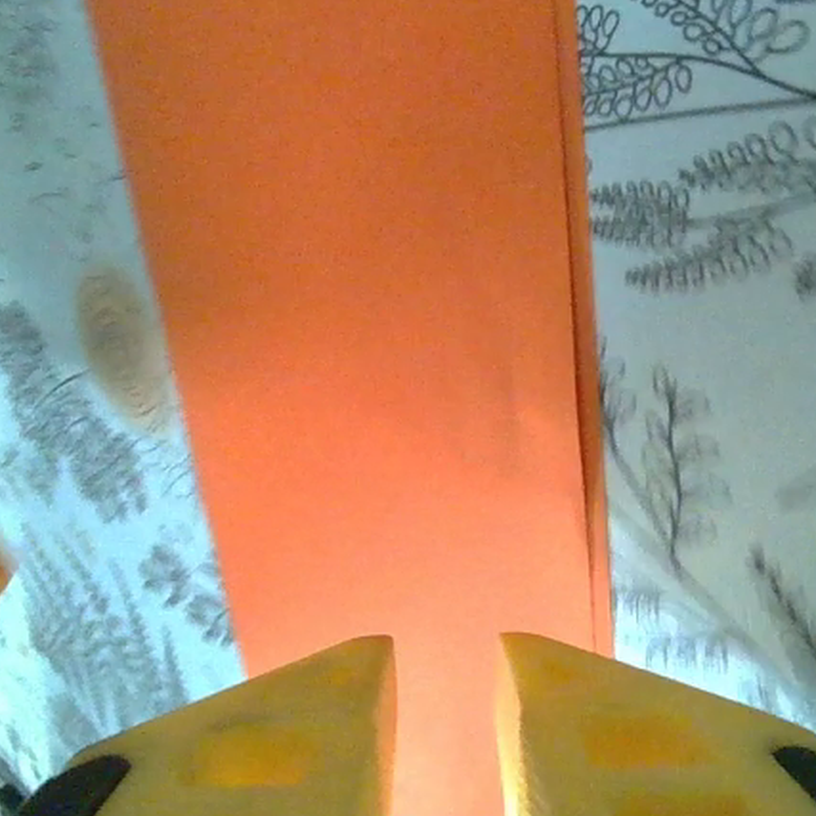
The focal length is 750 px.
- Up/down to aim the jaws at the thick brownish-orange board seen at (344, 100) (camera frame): up
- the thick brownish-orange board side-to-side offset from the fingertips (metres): left: 0.014
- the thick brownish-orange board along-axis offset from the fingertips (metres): 0.042
